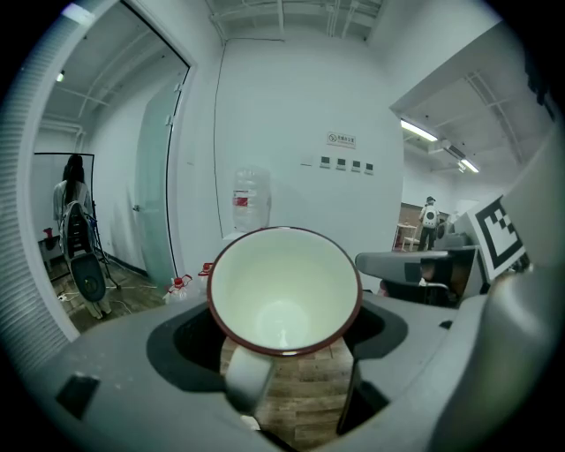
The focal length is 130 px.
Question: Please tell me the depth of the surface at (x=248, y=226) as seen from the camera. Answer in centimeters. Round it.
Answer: 89 centimeters

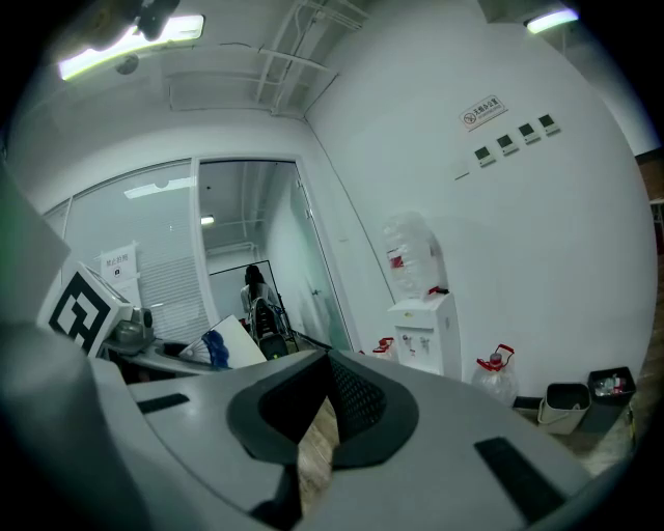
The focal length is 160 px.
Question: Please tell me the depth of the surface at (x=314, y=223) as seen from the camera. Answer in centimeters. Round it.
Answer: 133 centimeters

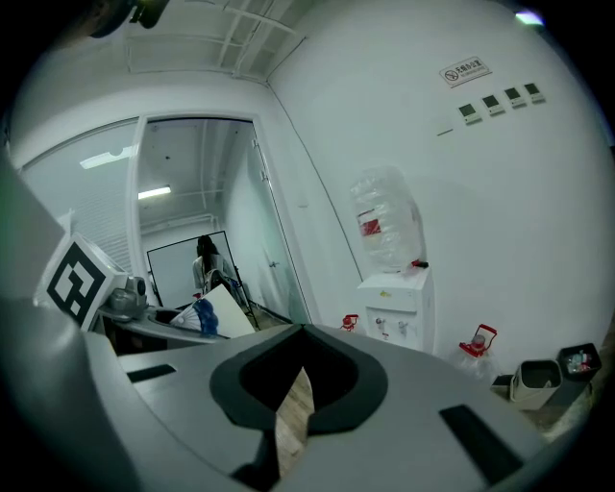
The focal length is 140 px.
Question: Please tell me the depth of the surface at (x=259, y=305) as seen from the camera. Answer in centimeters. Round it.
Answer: 291 centimeters

